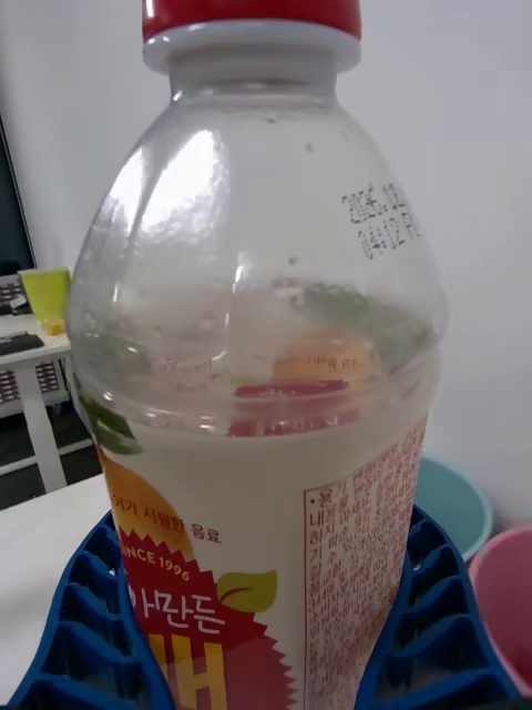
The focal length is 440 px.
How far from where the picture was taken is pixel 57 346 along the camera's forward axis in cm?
152.4

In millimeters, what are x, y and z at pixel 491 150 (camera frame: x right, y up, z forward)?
(167, 151, 313)

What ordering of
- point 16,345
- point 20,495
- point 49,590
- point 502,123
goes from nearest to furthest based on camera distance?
point 502,123 → point 49,590 → point 16,345 → point 20,495

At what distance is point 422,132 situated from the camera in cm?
35.4

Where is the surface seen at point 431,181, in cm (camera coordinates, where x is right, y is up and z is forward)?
(14.1, 14.7, 35.8)

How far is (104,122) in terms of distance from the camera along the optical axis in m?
1.03

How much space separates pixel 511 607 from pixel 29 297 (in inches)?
82.60

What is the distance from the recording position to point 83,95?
3.609 feet

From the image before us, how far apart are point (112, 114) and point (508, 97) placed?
92.5 centimetres

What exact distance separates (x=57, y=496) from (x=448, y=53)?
85.9 cm

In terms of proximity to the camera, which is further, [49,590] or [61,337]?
[61,337]

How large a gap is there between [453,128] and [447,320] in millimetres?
150

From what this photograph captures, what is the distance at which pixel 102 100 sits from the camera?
1005mm

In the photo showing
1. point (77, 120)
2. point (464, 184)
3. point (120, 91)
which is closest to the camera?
point (464, 184)

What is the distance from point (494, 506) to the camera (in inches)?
15.06

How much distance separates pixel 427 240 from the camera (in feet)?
1.23

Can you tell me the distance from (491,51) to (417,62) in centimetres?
6.2

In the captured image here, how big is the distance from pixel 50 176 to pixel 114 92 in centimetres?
93.5

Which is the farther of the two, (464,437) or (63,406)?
(63,406)

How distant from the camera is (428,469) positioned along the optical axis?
403mm

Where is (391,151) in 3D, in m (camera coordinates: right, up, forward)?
(0.115, 0.183, 0.383)

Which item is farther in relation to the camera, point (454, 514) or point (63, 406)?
point (63, 406)

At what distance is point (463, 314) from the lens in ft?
1.19
